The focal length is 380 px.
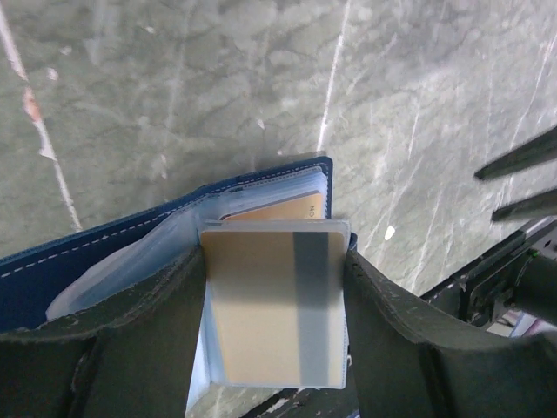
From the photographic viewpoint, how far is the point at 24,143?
0.411ft

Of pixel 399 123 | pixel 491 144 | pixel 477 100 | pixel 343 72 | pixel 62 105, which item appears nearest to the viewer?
pixel 62 105

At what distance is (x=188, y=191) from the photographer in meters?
0.162

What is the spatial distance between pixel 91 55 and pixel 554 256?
1.667ft

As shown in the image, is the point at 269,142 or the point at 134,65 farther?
the point at 269,142

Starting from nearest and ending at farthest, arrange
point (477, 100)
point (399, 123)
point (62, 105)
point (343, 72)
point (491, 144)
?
1. point (62, 105)
2. point (343, 72)
3. point (399, 123)
4. point (477, 100)
5. point (491, 144)

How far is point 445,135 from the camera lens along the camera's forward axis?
255mm

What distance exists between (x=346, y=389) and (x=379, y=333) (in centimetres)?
21.6

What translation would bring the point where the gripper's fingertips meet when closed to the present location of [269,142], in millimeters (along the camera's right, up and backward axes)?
(-4, 50, -28)

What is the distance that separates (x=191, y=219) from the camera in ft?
0.486

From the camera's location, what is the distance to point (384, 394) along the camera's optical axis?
0.267 ft

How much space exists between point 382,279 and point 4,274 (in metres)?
0.122

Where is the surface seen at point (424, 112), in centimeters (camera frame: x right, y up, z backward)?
(9.3, 6.1, -23.7)

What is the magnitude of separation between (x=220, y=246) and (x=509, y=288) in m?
0.343

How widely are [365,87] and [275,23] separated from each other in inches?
2.55

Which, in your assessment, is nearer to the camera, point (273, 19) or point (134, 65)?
point (134, 65)

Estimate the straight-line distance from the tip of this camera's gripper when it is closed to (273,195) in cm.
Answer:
3.0

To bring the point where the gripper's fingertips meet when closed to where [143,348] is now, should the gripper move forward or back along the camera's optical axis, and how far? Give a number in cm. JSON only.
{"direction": "back", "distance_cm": 6.8}

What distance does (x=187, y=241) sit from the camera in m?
0.147

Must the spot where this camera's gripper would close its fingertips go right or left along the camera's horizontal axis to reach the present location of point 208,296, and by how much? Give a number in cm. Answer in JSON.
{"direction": "left", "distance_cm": 2.7}

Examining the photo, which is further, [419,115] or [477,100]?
[477,100]

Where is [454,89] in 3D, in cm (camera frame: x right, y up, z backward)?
(11.9, 8.1, -24.8)

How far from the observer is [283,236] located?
0.452 feet

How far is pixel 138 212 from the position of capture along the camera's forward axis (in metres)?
0.152

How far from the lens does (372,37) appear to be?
0.195 meters

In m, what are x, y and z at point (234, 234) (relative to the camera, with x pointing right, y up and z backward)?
(-0.016, -0.009, -0.139)

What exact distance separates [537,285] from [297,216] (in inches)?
12.10
